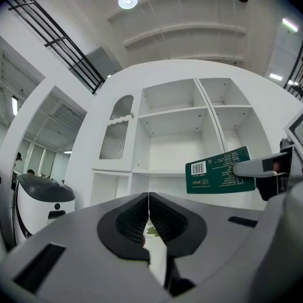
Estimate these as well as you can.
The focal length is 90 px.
Query: The green pack seen at (219, 171) — depth?
1: 160 mm
2: 87 mm
Result: 1
Query: Length of the straight line joining the green pack seen at (219, 171) and pixel (114, 94)?
1: 1605 mm
2: 2940 mm
Result: 1
Query: Between pixel (91, 104) and pixel (164, 223), which is at greater depth?
1: pixel (164, 223)
2: pixel (91, 104)
Result: 2
Query: What's the camera depth reading for pixel (165, 129)?
1: 607 mm
2: 1208 mm
3: 2403 mm
4: 305 mm
Result: 1
Query: 99 mm — is pixel (192, 183) closer than that to the camera?
1: Yes
2: No
Result: 2
Query: Which is the far one, pixel (114, 94) or pixel (218, 113)?
1: pixel (218, 113)
2: pixel (114, 94)
Result: 2
Query: How far is pixel (218, 85) from where the picture was taken?
1: 109 mm
2: 492 mm
3: 232 mm
Result: 2
Query: From pixel (218, 85), how far is pixel (165, 129)?
1: 543 mm
2: 285 mm
Result: 1
